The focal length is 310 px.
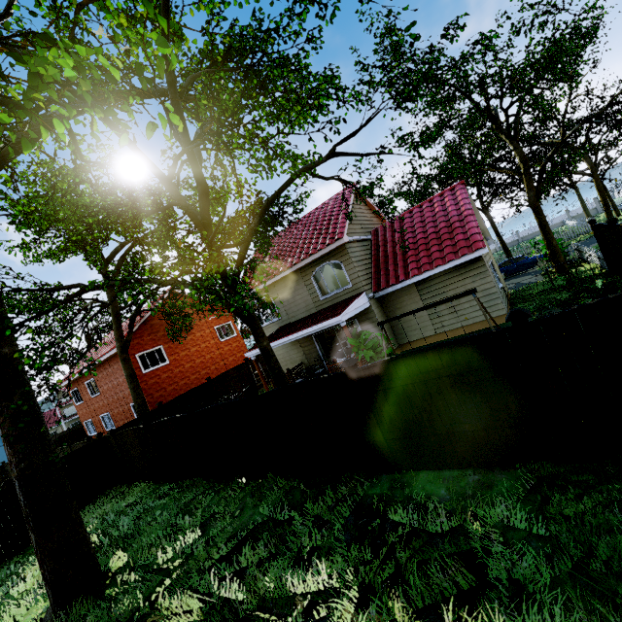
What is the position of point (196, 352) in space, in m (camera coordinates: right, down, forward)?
(-9.23, 3.34, 25.12)

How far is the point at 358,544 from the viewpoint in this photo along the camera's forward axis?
509 centimetres

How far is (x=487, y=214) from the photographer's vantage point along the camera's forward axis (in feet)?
104

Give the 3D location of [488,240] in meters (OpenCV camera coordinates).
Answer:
(10.26, -4.07, 17.98)

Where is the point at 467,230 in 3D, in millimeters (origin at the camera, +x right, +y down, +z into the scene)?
(6809, -3478, 13492)

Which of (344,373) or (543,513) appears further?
(344,373)

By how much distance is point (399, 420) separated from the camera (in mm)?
6023

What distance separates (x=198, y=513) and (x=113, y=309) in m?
14.5

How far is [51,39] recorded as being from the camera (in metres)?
4.04

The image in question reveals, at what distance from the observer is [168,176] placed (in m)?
8.30

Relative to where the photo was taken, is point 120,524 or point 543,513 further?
point 120,524

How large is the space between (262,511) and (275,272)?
39.4ft

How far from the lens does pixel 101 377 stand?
78.6ft

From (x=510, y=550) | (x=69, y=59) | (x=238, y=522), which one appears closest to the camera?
(x=510, y=550)

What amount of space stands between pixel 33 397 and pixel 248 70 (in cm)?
981

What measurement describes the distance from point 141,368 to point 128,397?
9.23ft

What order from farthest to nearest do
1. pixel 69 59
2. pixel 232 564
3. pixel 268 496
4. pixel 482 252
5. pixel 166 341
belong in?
pixel 166 341 > pixel 482 252 > pixel 268 496 > pixel 232 564 > pixel 69 59

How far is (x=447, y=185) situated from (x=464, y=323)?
34.9 feet

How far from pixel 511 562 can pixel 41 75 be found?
8376 mm

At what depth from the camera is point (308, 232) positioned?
1775 cm

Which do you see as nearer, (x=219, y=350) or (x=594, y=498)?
(x=594, y=498)

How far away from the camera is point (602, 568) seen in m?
3.35

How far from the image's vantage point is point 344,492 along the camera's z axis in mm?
6488
